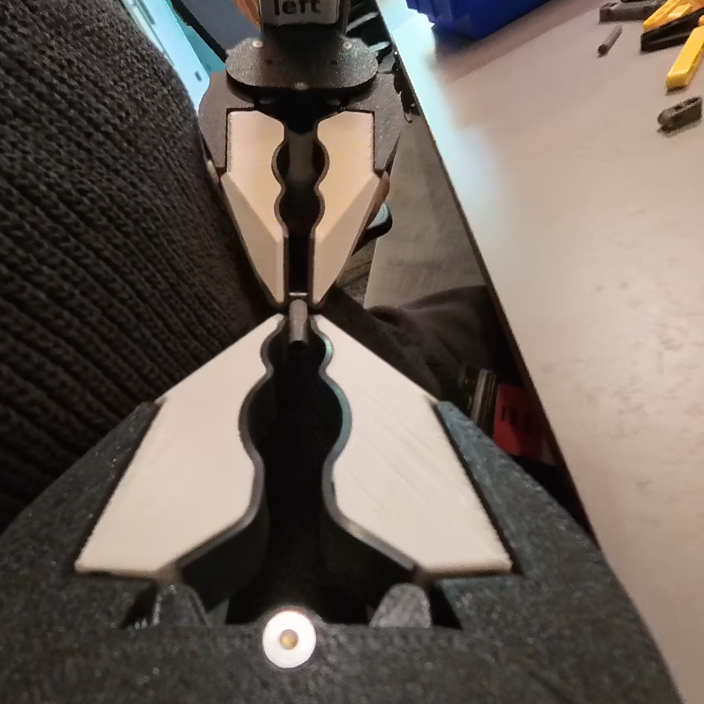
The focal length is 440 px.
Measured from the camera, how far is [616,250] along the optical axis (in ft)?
0.613

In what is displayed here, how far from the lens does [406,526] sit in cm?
7.1

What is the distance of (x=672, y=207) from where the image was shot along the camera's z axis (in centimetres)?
19.2

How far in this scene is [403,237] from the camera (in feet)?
3.507

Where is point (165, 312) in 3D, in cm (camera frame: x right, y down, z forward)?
(-6.0, -1.2, 13.4)

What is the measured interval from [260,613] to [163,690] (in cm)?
11.6

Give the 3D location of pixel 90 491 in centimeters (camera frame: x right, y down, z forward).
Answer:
(-4.5, 2.4, 7.0)

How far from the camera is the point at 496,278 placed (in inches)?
8.00

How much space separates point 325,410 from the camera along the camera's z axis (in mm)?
111

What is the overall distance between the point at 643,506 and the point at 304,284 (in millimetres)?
120

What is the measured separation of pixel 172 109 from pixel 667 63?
0.270m

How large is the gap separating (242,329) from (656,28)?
1.017 ft

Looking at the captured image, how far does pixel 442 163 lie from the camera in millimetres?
308

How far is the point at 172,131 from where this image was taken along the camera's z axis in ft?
0.554

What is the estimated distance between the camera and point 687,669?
9.7cm

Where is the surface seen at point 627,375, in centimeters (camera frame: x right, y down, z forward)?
(8.3, 0.8, 14.8)
